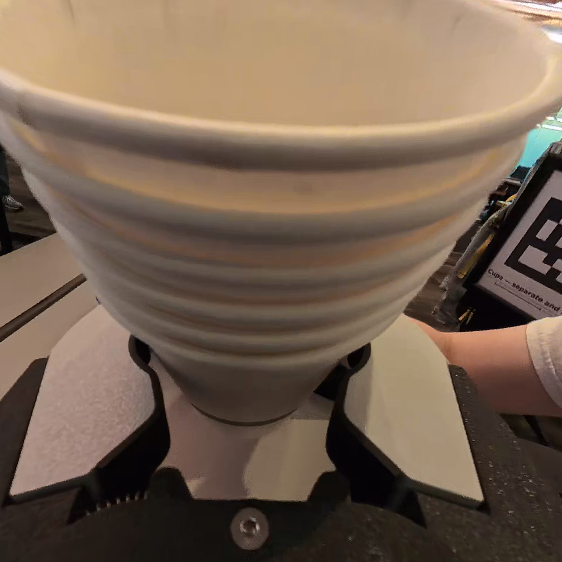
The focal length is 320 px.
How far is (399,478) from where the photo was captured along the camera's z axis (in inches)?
2.38

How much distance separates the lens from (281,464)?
1.024 feet

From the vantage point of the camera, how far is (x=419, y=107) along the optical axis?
9.0 cm

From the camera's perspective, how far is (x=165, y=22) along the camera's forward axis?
90 mm

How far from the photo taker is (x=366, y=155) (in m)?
0.040

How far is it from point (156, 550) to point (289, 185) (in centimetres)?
5.5

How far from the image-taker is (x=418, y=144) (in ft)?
0.134

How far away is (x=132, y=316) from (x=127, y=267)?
0.68 inches

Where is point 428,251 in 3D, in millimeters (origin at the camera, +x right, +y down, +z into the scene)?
(25, -5, 58)

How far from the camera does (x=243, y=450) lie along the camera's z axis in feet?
1.035

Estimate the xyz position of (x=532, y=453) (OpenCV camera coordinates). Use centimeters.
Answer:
(41.6, 29.2, 55.7)

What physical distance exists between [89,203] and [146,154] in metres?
0.014

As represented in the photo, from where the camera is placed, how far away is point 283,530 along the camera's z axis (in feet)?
0.153

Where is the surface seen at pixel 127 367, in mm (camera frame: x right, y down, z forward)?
(-41, 23, 79)

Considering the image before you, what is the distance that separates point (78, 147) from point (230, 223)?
0.071 ft

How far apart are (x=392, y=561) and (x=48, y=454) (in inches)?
2.49

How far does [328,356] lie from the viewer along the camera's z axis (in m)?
0.075
